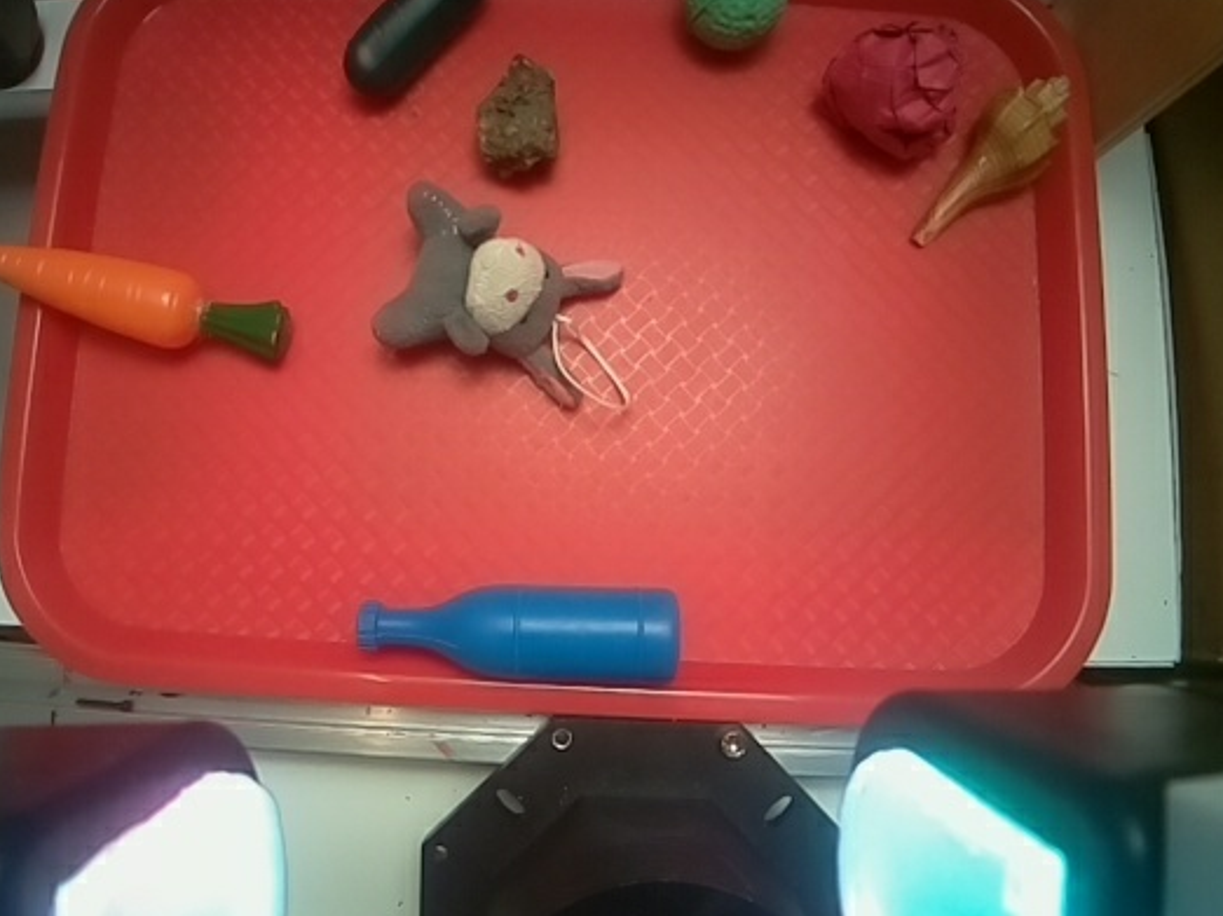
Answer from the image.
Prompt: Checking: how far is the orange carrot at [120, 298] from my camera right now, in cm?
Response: about 27.8 cm

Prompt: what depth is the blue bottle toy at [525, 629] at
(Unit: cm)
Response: about 25.8 cm

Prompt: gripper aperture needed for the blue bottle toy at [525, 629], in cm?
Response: about 3.1 cm

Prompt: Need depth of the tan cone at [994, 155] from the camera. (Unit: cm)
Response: about 28.4 cm

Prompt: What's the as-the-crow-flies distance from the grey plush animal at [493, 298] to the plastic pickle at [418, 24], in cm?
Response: about 12.3 cm

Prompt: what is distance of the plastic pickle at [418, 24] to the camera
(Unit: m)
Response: about 0.291 m

